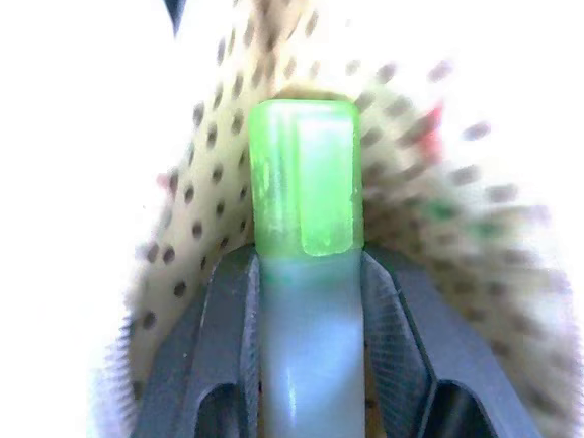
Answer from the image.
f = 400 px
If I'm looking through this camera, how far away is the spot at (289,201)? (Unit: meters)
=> 0.08 m
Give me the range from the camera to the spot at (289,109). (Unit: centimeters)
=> 8 cm
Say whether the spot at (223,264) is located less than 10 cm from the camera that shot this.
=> Yes
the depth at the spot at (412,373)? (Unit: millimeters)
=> 62 mm
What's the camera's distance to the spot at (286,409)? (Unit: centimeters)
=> 9 cm
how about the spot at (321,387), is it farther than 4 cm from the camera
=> Yes
